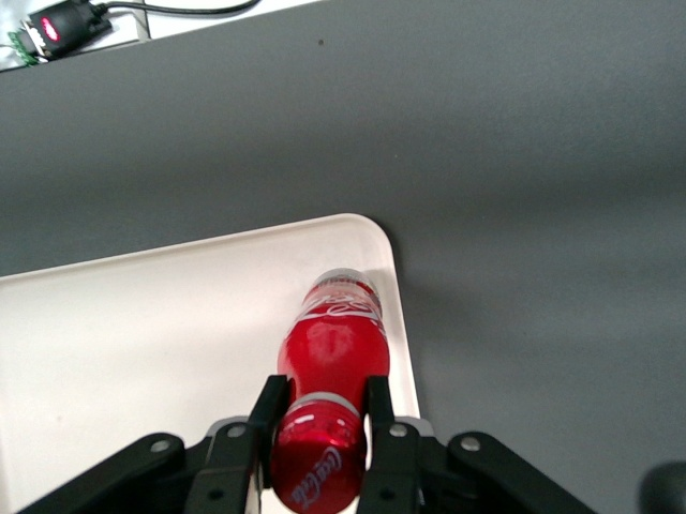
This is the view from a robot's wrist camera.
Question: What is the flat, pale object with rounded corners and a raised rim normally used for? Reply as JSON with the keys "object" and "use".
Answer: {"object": "tray", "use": "holding or carrying items"}

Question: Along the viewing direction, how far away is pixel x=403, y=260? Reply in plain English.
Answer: Pixel x=403, y=260 is at a depth of 0.323 meters.

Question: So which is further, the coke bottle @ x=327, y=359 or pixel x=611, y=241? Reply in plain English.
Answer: Between the coke bottle @ x=327, y=359 and pixel x=611, y=241, the greater distance from the camera belongs to pixel x=611, y=241.

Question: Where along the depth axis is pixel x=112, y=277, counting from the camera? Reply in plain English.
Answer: Seen from the camera, pixel x=112, y=277 lies at a depth of 0.343 meters.

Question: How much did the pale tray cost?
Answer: Can't tell from the photo.

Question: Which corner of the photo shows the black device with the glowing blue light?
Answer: The black device is in the top left corner, but its glowing light is red or pink, not blue.

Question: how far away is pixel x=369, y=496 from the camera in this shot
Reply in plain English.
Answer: From the lens, pixel x=369, y=496 is about 0.076 meters away.

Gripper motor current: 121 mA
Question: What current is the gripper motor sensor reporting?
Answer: 121 mA

